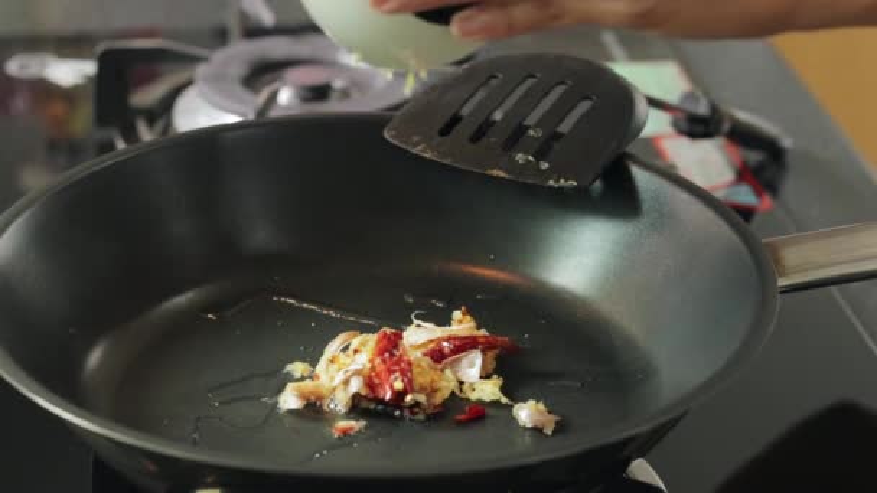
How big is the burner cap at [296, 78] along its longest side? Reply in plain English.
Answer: About 0.092 metres, I think.
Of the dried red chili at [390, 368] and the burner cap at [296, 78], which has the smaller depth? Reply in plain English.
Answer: The dried red chili is the nearer one.
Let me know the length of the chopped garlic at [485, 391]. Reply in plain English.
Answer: Roughly 0.018 metres at its longest.
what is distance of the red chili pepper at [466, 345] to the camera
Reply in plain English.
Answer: The camera is 0.595 metres from the red chili pepper at [466, 345].
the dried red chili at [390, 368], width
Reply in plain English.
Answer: 0.013 metres or so.
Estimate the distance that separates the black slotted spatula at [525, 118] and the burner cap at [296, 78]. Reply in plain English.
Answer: That's roughly 0.149 metres.
